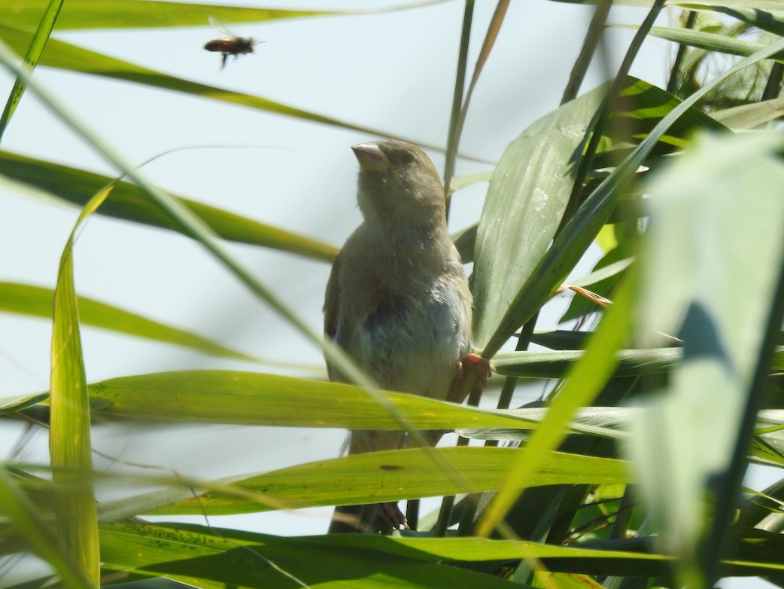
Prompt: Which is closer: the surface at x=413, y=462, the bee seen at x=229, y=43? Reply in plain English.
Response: I'd say the surface at x=413, y=462.

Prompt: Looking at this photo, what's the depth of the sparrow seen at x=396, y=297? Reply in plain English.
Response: Roughly 44.1 centimetres from the viewpoint.

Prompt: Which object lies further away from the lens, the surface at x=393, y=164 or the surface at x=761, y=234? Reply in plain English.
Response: The surface at x=393, y=164 is more distant.

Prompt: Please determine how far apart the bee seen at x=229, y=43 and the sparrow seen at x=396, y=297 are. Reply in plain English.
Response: Approximately 11.5 centimetres.

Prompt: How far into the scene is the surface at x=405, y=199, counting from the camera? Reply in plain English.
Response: Somewhere near 46.1 centimetres.

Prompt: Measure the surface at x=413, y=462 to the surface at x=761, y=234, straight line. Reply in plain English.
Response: Close to 10.5 centimetres.

